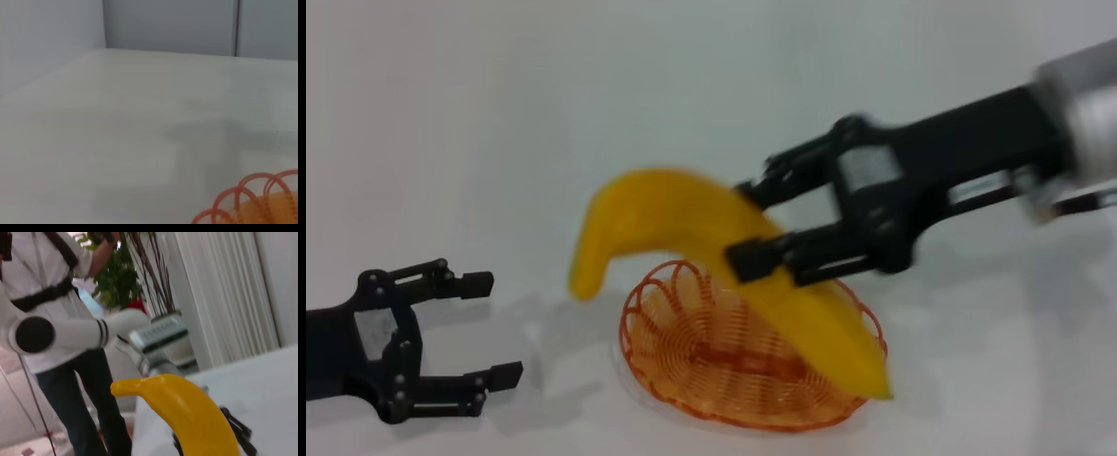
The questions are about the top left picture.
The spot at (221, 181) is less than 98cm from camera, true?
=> yes
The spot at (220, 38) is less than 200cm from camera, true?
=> yes
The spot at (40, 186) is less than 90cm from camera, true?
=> yes
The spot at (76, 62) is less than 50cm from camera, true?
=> no
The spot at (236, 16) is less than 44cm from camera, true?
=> no
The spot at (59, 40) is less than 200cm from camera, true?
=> yes
